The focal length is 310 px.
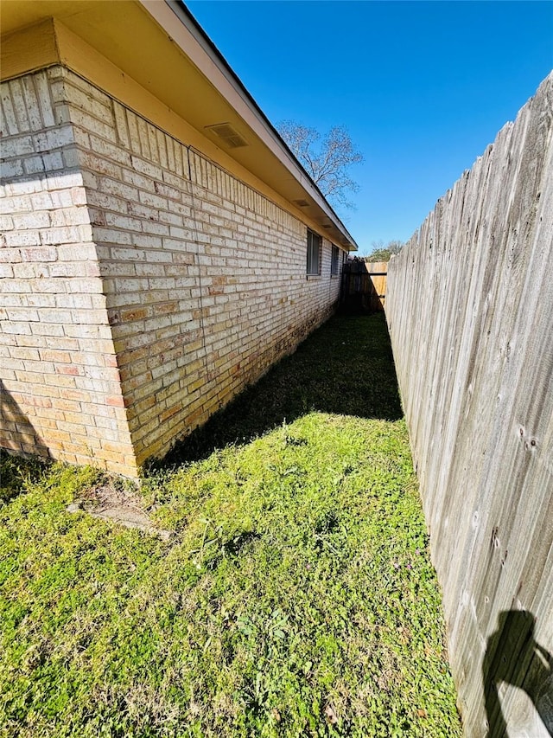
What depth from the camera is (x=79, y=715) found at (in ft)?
4.07

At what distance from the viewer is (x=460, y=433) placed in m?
1.42

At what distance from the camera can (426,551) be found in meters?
1.88

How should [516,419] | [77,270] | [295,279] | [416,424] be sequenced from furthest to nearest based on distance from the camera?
1. [295,279]
2. [416,424]
3. [77,270]
4. [516,419]

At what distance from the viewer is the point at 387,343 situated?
25.5ft

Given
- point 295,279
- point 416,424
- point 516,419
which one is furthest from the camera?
point 295,279

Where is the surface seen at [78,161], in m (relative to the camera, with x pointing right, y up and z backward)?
(-1.20, 1.25, -1.87)

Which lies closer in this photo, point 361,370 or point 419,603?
point 419,603

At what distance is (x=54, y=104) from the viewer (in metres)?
1.82

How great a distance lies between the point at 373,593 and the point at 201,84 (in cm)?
342

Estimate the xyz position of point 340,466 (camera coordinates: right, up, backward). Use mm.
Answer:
(555, -853, -2713)

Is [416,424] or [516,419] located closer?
[516,419]

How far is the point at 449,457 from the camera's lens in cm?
157

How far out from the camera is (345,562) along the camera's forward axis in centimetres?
184

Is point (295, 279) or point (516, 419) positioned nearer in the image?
point (516, 419)

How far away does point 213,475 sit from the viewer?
2.64 m

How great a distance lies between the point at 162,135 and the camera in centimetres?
252

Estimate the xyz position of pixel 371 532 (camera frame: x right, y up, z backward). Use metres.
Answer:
(0.63, -1.07, -2.04)

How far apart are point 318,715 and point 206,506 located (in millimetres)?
1317

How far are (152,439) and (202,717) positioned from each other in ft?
5.77

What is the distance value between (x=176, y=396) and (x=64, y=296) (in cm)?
119

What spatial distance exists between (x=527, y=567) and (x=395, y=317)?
20.0 ft

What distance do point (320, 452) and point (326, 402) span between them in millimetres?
1200
